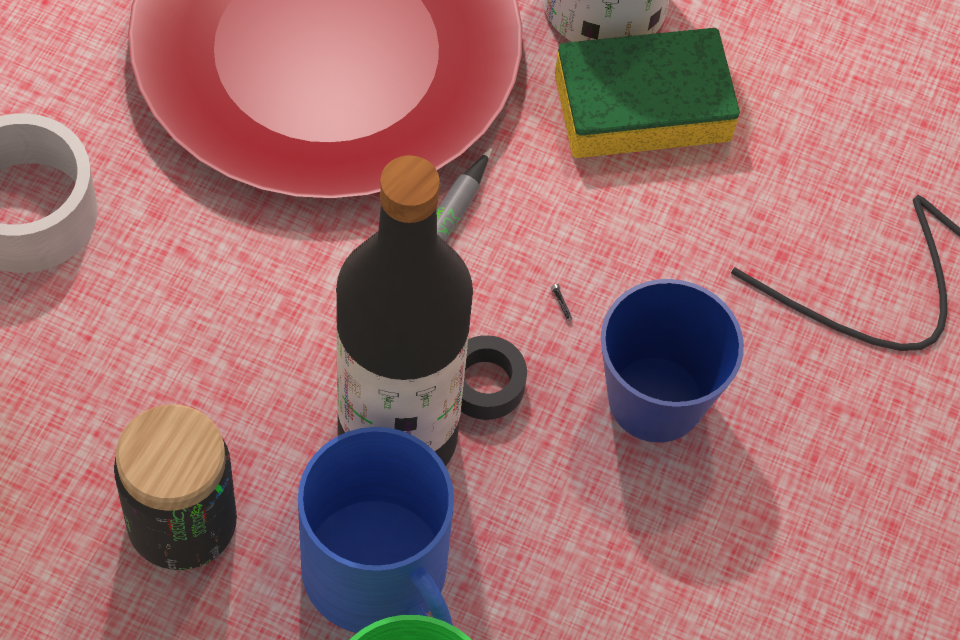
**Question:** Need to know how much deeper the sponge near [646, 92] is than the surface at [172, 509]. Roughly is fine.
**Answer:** 0.2 m

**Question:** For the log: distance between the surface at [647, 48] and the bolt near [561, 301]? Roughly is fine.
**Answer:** 0.2 m

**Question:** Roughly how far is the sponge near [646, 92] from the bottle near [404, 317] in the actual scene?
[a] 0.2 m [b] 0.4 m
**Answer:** b

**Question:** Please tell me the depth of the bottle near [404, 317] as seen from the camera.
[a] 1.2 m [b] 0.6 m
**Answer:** a

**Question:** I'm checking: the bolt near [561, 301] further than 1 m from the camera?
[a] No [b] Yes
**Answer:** b

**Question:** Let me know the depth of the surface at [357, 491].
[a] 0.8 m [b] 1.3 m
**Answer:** b

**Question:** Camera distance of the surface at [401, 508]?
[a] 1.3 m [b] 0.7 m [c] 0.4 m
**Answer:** a

